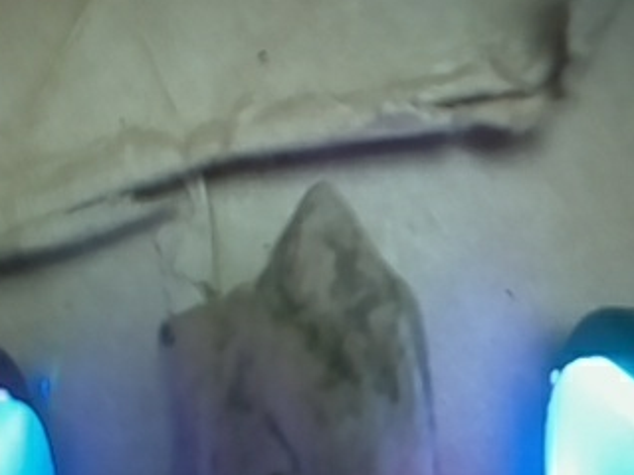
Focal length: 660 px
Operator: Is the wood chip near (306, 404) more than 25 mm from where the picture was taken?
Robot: Yes
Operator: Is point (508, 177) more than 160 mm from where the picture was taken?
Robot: No
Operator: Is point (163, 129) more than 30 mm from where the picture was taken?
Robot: Yes
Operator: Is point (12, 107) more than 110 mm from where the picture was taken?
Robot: No
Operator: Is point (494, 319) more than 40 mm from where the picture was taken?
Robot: Yes
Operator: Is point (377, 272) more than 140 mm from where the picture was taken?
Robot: No
